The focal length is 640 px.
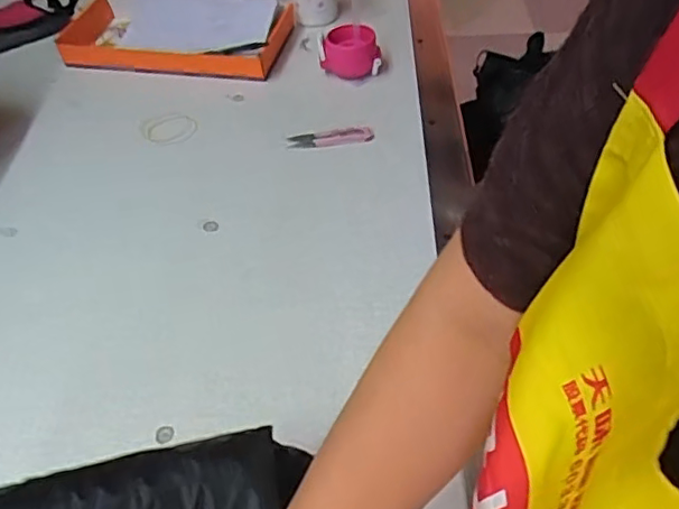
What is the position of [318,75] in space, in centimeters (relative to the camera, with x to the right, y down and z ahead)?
(-2.8, -24.5, 88.5)

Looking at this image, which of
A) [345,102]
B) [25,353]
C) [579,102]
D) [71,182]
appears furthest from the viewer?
[345,102]

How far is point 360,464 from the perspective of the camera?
0.323 m

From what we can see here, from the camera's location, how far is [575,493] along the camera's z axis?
0.212 m

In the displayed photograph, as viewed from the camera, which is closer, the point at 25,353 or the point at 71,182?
the point at 25,353

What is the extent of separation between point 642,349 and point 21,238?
0.662m

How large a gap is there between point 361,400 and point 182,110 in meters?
0.608

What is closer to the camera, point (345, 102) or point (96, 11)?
point (345, 102)

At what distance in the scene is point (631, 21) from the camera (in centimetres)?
24.5

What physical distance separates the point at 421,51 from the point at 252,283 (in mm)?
497

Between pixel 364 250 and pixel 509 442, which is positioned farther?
pixel 364 250

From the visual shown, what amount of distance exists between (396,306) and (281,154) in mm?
263

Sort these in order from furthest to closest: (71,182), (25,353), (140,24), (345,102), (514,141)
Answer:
(140,24) → (345,102) → (71,182) → (25,353) → (514,141)

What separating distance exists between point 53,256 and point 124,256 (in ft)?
0.258

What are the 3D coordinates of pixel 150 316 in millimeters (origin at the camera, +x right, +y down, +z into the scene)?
(-183, 60, 624)

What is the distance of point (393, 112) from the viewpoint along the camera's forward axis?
2.633 feet

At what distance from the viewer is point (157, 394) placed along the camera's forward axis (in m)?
0.553

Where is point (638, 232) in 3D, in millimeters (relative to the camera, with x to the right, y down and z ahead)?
(101, -7, 219)

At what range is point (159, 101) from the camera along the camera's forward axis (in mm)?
865

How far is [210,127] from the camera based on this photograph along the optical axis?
813 mm

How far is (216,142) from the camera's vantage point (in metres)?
0.787

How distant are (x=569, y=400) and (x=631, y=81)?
0.123m

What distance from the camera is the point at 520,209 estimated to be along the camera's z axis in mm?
297
